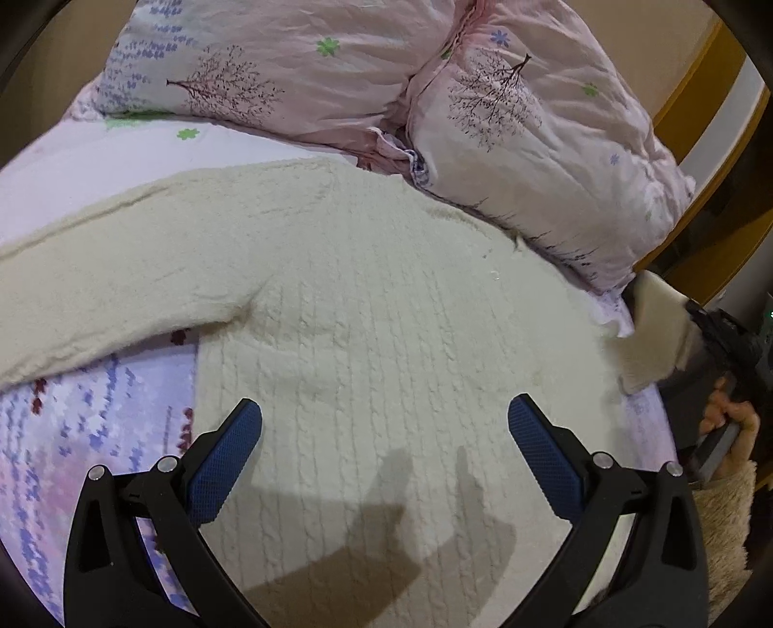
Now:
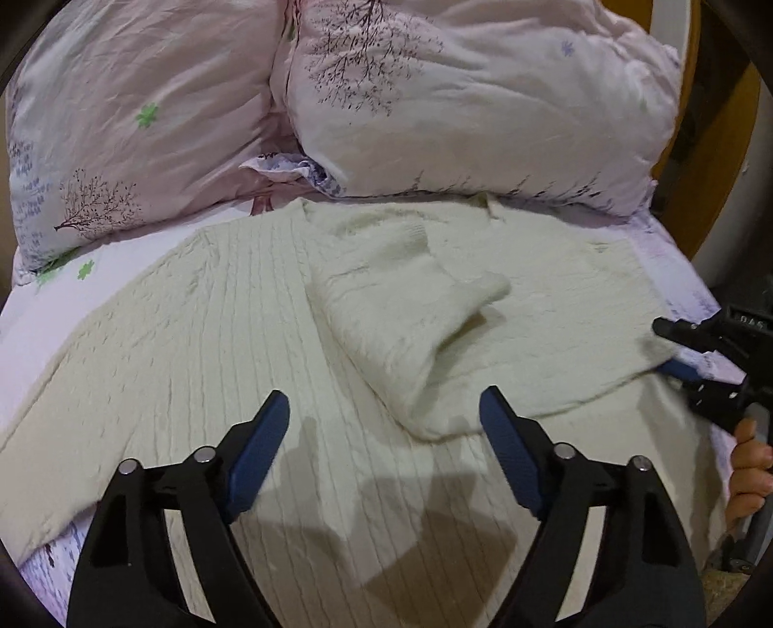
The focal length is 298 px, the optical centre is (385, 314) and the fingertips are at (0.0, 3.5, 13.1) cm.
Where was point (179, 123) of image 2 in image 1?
[347, 70]
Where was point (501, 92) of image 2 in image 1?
[561, 170]
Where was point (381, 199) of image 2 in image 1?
[448, 203]
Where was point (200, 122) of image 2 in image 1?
[360, 79]
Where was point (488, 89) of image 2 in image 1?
[554, 165]
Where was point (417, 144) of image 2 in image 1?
[495, 179]
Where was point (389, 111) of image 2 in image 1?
[489, 149]
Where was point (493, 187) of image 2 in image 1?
[524, 229]
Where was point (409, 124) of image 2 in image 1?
[497, 164]
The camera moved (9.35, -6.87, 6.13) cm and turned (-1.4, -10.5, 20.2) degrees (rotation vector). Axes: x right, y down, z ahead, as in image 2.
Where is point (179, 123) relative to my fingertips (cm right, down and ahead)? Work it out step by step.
Same point in image 1: (347, 70)
Lens distortion: too large to triangulate
Estimated depth ≈ 16.9 cm
Right of the camera ≈ -17.6 cm
Down from the camera ≈ -16.3 cm
From the fingertips = (right, down, depth) − fingertips = (-17.6, -16.3, 16.9) − (0.0, 3.5, 13.1) = (-17.6, -19.8, 3.8) cm
Between the fingers? no
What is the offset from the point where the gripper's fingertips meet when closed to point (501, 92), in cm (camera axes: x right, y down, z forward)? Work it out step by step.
Same point in image 1: (561, 170)
Lens distortion: too large to triangulate
Estimated depth ≈ 19.1 cm
Right of the camera ≈ 10.1 cm
Down from the camera ≈ -19.3 cm
From the fingertips = (right, down, depth) − fingertips = (10.1, -19.3, 19.1) − (0.0, 3.5, 13.1) = (10.1, -22.8, 6.0) cm
Between the fingers? no
